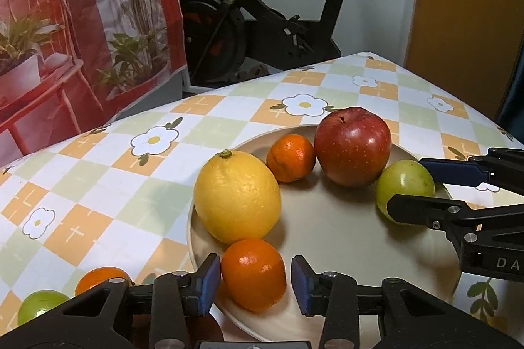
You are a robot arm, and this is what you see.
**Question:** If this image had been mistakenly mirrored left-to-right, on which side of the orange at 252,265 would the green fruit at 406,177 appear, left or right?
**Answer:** left

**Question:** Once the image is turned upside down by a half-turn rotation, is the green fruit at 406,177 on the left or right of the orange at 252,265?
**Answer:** left

